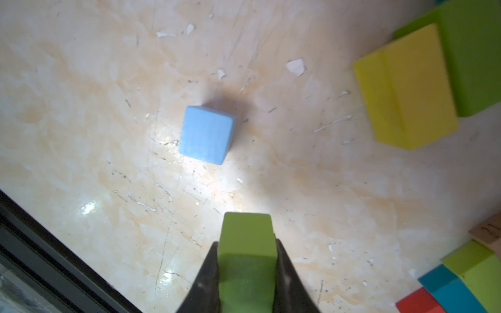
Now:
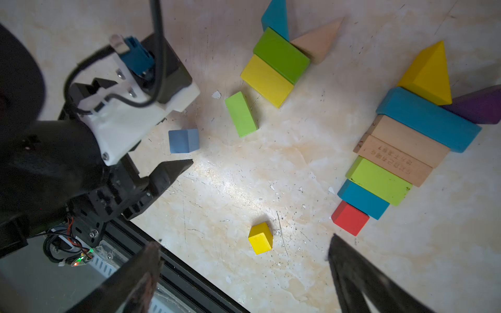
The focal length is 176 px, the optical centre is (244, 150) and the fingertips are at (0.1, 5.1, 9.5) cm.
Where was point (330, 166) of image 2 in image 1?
[428, 242]
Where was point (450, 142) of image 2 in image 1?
out of view
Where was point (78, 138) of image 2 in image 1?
out of view
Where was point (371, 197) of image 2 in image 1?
[476, 308]
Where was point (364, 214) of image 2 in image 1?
out of view
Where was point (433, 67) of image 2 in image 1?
out of view
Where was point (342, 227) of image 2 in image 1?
out of view
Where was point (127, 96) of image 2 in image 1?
out of view
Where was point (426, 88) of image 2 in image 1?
out of view
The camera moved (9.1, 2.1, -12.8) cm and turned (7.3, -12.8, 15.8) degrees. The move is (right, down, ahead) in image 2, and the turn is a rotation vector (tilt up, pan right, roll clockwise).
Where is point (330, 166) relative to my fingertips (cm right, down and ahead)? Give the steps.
In image 1: (428, 242)
Lens distortion: small
With the camera's turn undone = (428, 242) rotated by (-7.3, 12.8, -15.8) degrees = (595, 227)
Disparity in x = 595 - 330 = 265 px
Pixels from centre = 595 - 244 = 351 px
Depth = (focal length * move right - pixels from centre * move ahead) / disparity = (176 * 9.1 - 351 * (-12.8)) / 265 = (1601.6 - (-4492.8)) / 265 = 6094.4 / 265 = 23.0 cm
Right of the camera ~ 11.3 cm
Down from the camera ~ 1.9 cm
Offset = (right, down, depth) - fingertips = (11.3, 1.9, 23.0) - (0.1, 5.1, 9.5) = (11.2, -3.2, 13.5) cm
If I closed now, would that point be between the fingertips? no
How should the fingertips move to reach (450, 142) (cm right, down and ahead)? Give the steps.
In image 1: out of view, so can't triangulate
Depth ~ 18.8 cm
Right of the camera ~ 22.2 cm
Down from the camera ~ -0.8 cm
Offset = (right, down, depth) - fingertips = (22.2, -0.8, 18.8) - (0.1, 5.1, 9.5) = (22.1, -5.9, 9.3) cm
If I closed now, would that point be between the fingertips? no
